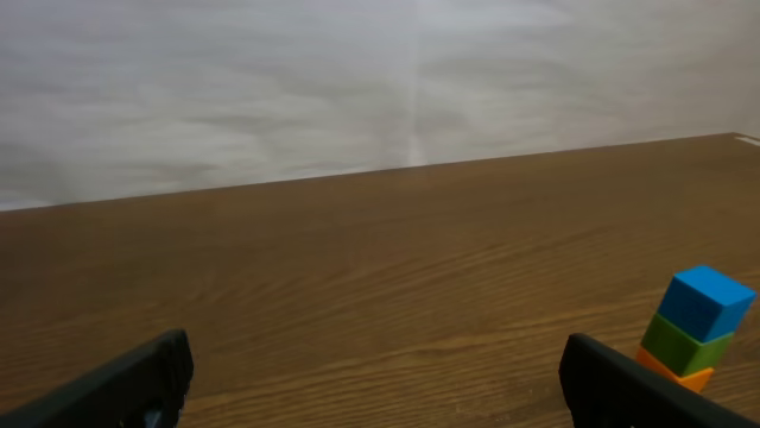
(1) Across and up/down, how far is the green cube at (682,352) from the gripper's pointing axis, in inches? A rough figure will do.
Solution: 7 inches right / 4 inches down
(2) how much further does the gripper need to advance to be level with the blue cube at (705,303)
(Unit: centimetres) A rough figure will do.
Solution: 12 centimetres
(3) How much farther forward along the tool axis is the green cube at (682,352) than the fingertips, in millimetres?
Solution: 116 millimetres
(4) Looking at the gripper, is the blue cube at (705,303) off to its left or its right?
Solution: Right
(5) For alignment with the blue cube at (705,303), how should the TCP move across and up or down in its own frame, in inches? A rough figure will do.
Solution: 8 inches right / 3 inches down
